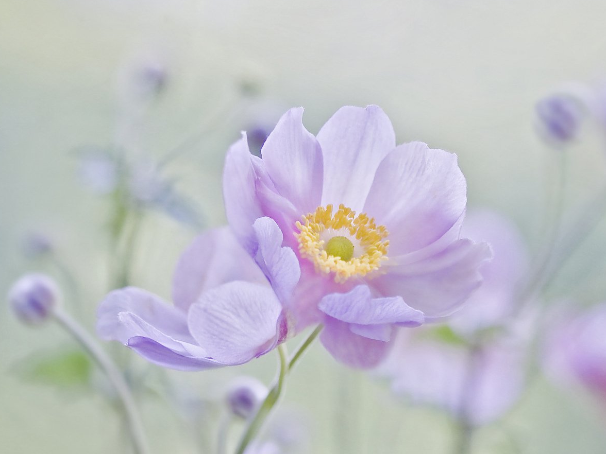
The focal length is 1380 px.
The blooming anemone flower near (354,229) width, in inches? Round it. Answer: Around 2 inches, I'd say.
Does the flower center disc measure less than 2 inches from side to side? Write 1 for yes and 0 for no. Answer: 1
